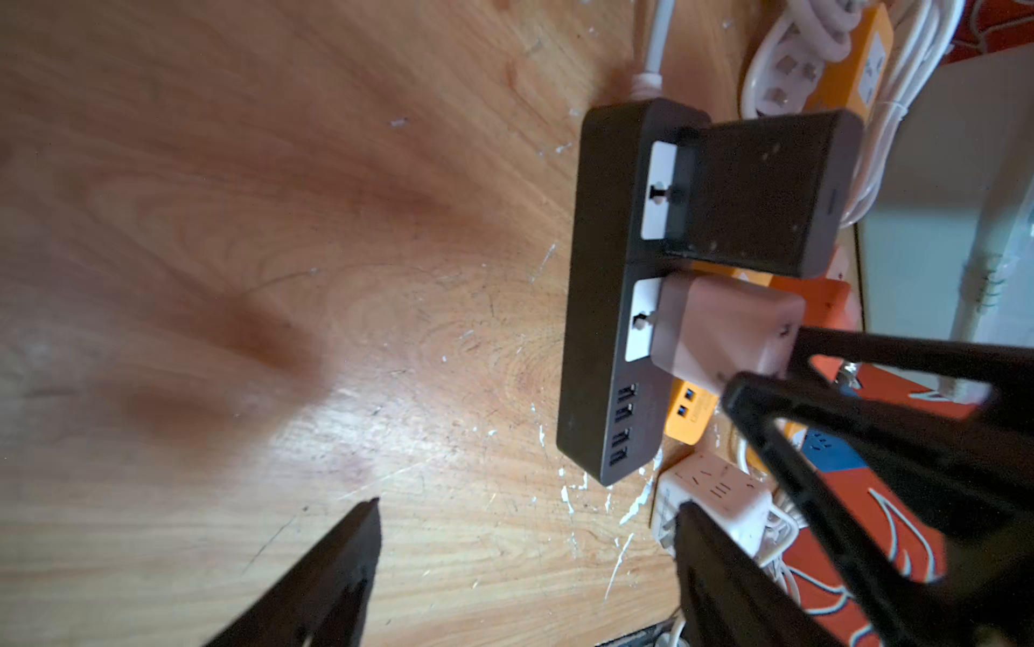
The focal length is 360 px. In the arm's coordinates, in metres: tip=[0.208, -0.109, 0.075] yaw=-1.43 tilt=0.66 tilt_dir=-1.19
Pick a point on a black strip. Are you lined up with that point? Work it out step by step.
Black strip: pixel (605, 281)
Spot straight below the gripper: (428, 410)
Gap right in the image ≈ 0.067 m
Gap up in the image ≈ 0.043 m
Image right, in the arm's axes = (cos(yaw), sin(yaw)) = (cos(-1.43), sin(-1.43)) = (0.140, -0.990)
Image up, in the arm's axes = (-sin(yaw), cos(yaw)) = (0.990, 0.140)
Move = gap right × image right + gap up × image up = 0.067 × (0.140, -0.990) + 0.043 × (0.990, 0.140) = (0.052, -0.060) m
Goal = tip + move = (0.208, -0.109) + (0.052, -0.060) = (0.260, -0.169) m
Length of the move = √(0.052² + (-0.060)²) = 0.079 m
Lined up (within 0.02 m)? 0.079 ≥ 0.02, so no
